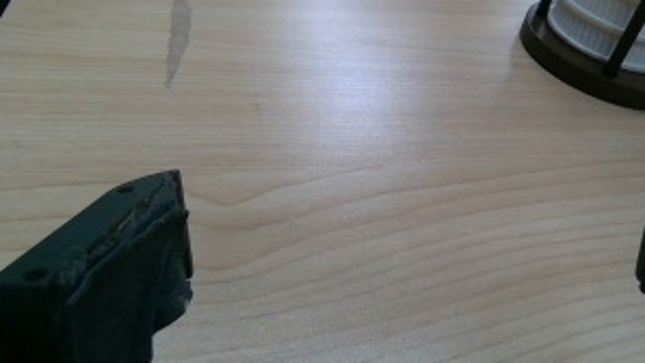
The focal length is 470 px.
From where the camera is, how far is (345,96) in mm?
209

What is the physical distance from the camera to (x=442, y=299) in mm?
139

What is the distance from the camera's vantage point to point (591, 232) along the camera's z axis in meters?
0.17

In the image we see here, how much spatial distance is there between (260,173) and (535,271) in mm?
100

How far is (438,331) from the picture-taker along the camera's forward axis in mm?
131

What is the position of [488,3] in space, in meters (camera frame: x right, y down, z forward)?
(0.110, -0.119, 0.304)

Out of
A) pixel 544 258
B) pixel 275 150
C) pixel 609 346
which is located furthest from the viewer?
pixel 275 150

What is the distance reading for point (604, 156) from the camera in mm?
198

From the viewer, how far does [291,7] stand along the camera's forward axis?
263mm

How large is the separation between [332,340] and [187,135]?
0.10 metres

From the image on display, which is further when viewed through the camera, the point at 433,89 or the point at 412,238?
the point at 433,89

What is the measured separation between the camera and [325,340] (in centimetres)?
12.7

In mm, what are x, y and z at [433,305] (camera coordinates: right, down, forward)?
(33, 37, 137)

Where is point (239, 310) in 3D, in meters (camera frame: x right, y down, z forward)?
(-0.023, 0.035, 0.131)

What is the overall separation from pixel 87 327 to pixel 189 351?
6.3 centimetres

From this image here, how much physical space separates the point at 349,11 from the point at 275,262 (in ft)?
0.58

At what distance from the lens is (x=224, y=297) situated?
0.13 meters

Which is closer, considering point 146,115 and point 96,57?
point 146,115

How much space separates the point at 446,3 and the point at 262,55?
5.43 inches

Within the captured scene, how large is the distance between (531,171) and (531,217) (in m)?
0.03

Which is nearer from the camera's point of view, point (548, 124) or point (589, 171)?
point (589, 171)

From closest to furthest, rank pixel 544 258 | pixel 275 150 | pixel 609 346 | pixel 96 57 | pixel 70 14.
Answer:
pixel 609 346
pixel 544 258
pixel 275 150
pixel 96 57
pixel 70 14

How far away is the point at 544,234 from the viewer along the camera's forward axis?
0.530 feet
